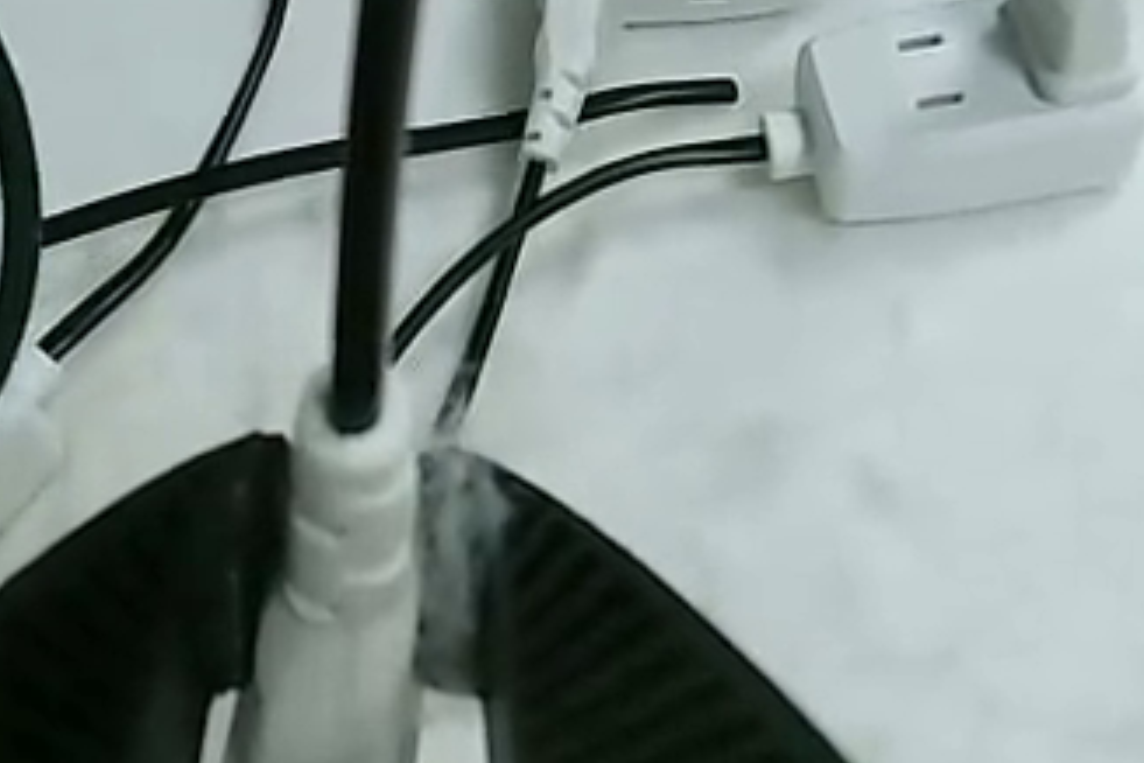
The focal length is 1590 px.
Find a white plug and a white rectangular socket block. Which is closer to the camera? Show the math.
White plug: at (320, 757), depth ≈ 12.4 cm
White rectangular socket block: at (928, 124), depth ≈ 25.0 cm
Comparison: 12.4 < 25.0
Closer: white plug
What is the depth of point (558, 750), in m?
0.101
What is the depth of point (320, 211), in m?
0.282
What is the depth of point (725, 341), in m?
0.250
